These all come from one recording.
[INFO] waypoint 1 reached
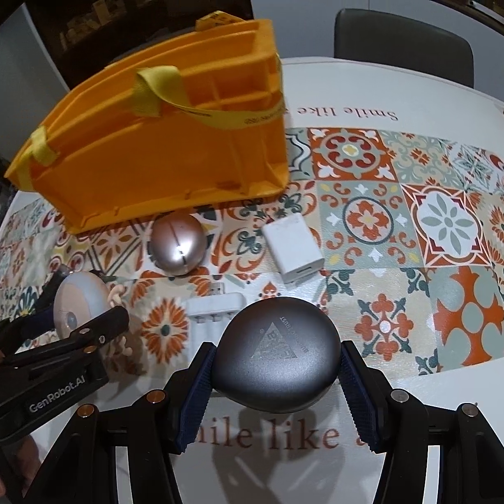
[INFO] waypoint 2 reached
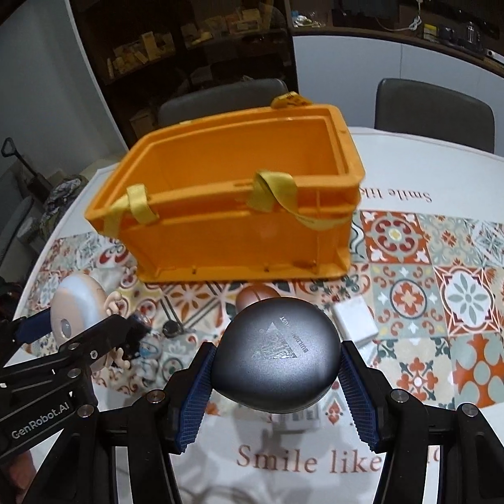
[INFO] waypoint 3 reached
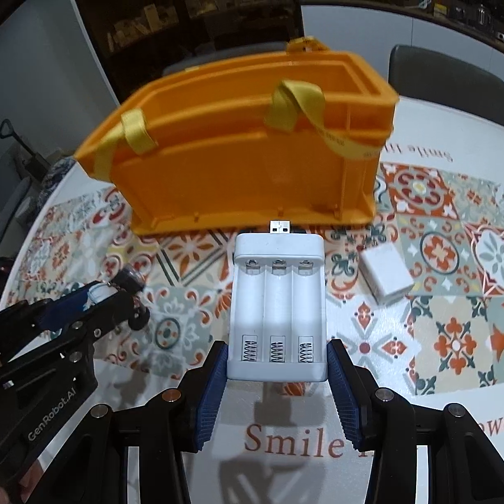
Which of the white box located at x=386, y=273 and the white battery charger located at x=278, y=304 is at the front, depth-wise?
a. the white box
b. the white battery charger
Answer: b. the white battery charger
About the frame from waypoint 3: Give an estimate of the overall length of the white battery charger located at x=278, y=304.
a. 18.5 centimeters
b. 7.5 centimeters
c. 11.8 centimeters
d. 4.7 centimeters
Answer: b. 7.5 centimeters
